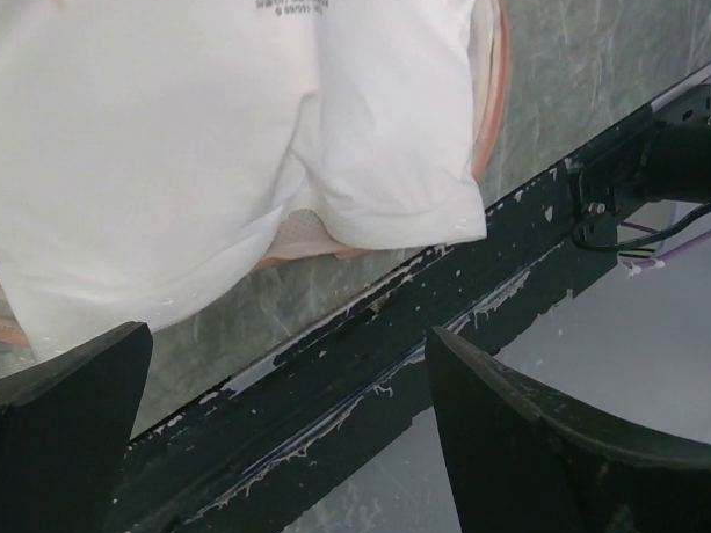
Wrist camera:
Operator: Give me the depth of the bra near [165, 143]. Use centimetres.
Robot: 19.0
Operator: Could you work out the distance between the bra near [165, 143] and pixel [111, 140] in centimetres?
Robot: 2.0
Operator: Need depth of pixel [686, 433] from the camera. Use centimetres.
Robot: 67.4
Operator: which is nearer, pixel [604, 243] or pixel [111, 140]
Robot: pixel [111, 140]
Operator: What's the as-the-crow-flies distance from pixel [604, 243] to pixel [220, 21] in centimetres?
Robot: 38.1
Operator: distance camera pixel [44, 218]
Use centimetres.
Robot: 18.0
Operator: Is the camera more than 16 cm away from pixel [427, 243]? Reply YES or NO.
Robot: YES.
